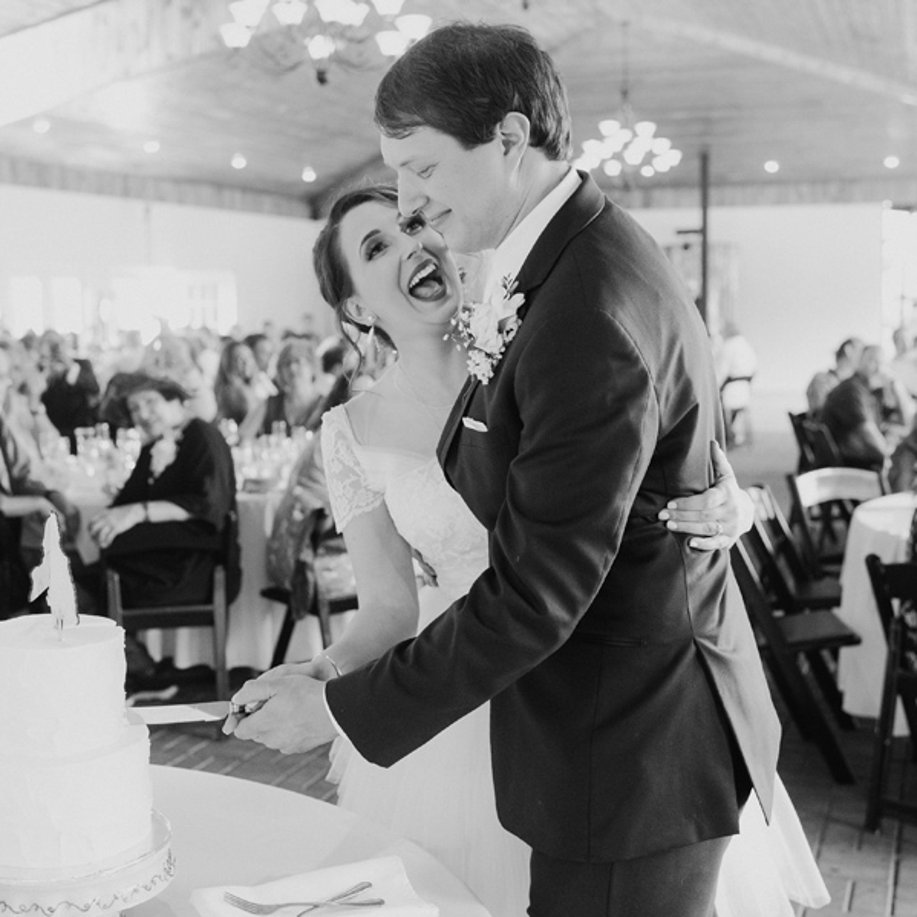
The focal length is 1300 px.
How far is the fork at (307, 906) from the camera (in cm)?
130.7
